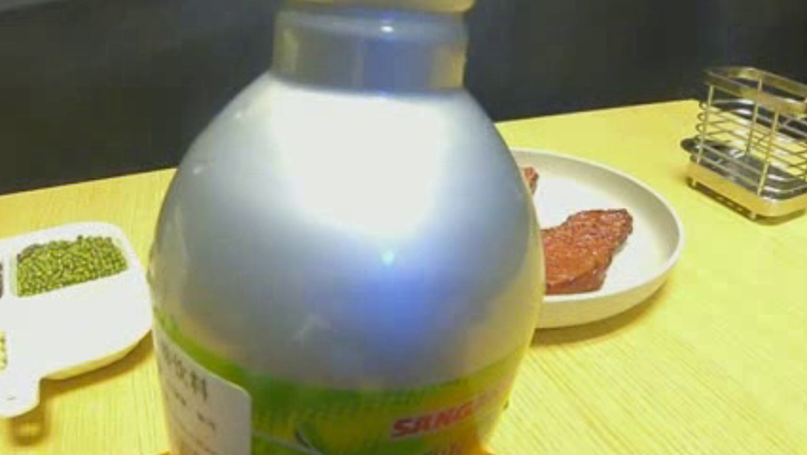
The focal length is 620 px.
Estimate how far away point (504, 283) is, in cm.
8.1
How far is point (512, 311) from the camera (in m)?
0.084
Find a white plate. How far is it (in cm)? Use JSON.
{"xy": [576, 181], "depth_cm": 40.7}
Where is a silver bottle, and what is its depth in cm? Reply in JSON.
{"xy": [349, 281], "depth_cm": 7.4}
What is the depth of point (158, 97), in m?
0.538
